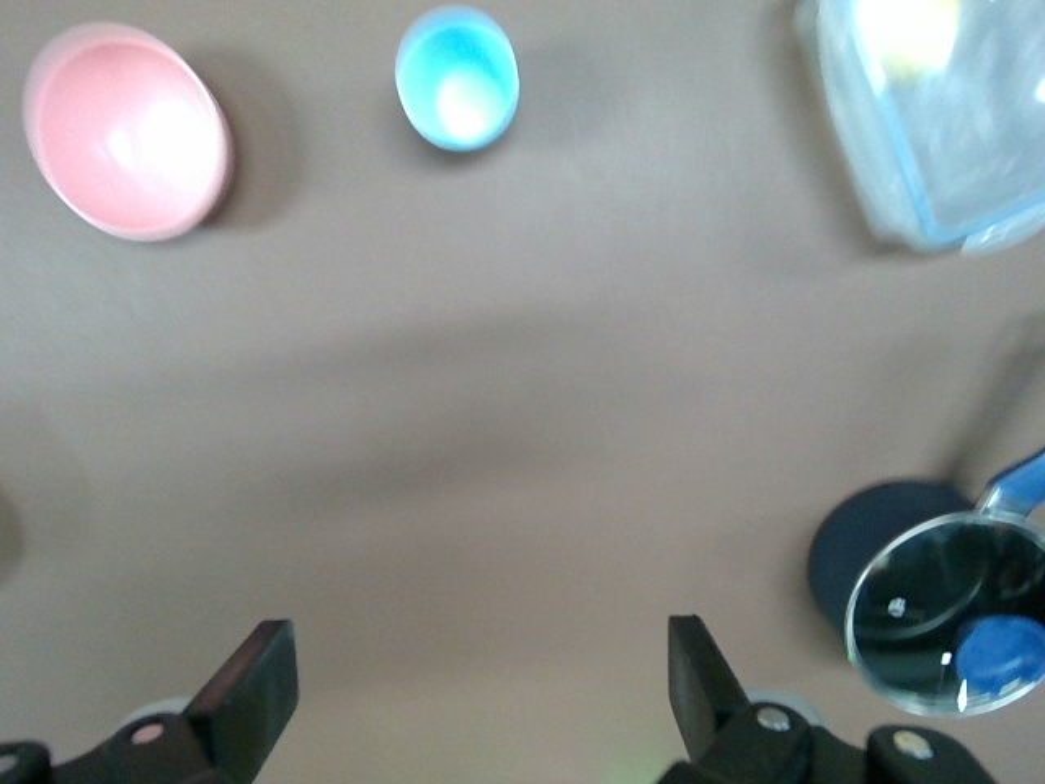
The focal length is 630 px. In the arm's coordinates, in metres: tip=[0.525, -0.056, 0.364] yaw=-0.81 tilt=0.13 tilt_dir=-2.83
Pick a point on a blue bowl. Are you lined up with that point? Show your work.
Blue bowl: at (454, 57)
Where the gripper would land: (534, 363)
Gap right in the picture: about -0.054 m
Gap up in the picture: about 0.226 m
Picture right, in the arm's axes = (cos(yaw), sin(yaw)) = (cos(-0.81), sin(-0.81)) = (0.689, -0.724)
Picture up, in the arm's axes = (-sin(yaw), cos(yaw)) = (0.724, 0.689)
Move = gap right * picture right + gap up * picture up = -0.054 * (0.689, -0.724) + 0.226 * (0.724, 0.689) = (0.126, 0.195) m
New position = tip + move = (0.525, -0.056) + (0.126, 0.195) = (0.651, 0.139) m
Length of the move = sqrt(0.126^2 + 0.195^2) = 0.232 m
Lined up (within 0.02 m)? 0.232 >= 0.02, so no
